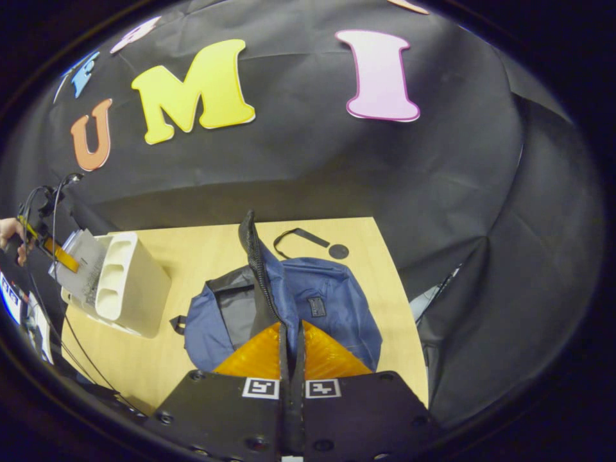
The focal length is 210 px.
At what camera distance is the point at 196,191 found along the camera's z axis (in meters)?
0.601

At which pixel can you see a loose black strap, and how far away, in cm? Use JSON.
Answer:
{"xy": [314, 239], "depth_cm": 65.6}

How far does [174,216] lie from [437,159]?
36.22 inches

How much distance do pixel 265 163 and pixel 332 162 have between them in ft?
0.601

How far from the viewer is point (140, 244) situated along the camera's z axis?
397 millimetres

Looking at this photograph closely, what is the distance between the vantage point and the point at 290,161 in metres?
0.554

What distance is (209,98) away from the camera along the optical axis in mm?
405

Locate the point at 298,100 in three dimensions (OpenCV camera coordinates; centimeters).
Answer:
(-1.4, -37.1, 43.3)

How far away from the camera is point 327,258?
23.33 inches

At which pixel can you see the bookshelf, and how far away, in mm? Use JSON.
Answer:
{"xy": [134, 289], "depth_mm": 335}

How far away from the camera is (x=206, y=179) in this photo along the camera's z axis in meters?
0.579

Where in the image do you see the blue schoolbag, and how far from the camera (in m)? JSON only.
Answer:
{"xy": [327, 301], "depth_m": 0.436}

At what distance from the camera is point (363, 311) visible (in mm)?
393

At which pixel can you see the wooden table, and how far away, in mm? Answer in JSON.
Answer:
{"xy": [192, 247], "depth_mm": 641}

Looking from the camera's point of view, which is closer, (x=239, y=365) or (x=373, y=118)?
(x=239, y=365)

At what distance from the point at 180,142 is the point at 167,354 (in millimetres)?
661

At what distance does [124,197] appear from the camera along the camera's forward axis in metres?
0.575

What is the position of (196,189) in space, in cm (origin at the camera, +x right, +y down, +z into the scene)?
(-35.1, -15.9, 59.6)

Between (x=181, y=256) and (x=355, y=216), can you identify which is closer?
(x=181, y=256)

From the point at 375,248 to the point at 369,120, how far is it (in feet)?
1.362
